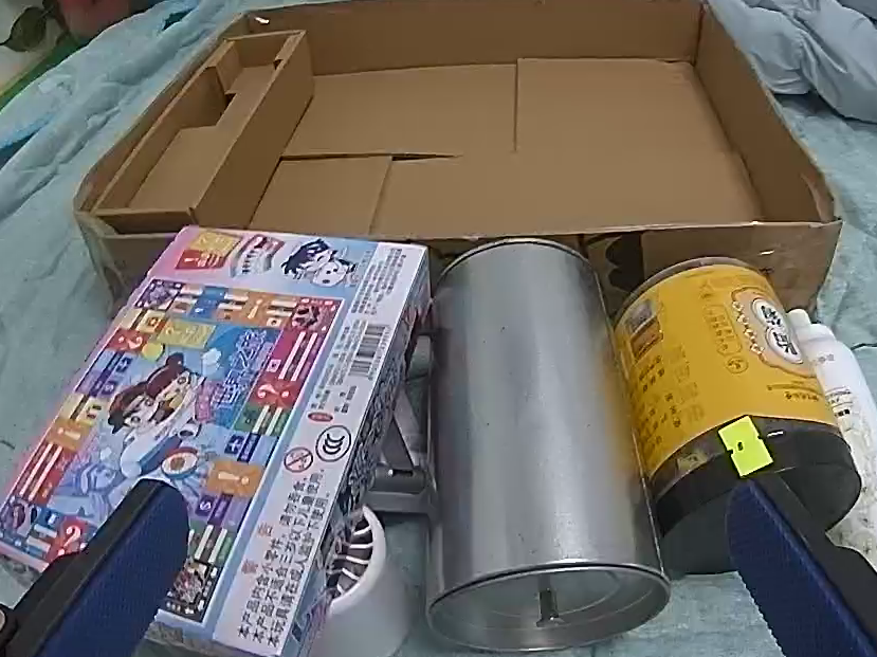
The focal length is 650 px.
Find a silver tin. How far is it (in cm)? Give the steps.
Pixel: (526, 435)
Endpoints: (428, 445), (632, 447)
Size in the image = √((632 − 428)² + (447 − 445)²) = 204 px
Actual size ≈ 7.5 cm
Distance from the camera = focal length × actual size ÷ size in the image = 650 × 7.5 ÷ 204 = 23.9 cm
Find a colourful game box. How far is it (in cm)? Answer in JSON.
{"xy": [232, 403], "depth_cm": 21.9}
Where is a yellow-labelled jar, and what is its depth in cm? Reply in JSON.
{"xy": [717, 390], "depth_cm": 21.9}
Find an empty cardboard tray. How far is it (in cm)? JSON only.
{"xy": [770, 126], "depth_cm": 37.5}
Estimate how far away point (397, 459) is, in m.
0.252
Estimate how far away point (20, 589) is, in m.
0.238
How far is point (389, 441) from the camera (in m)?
0.245
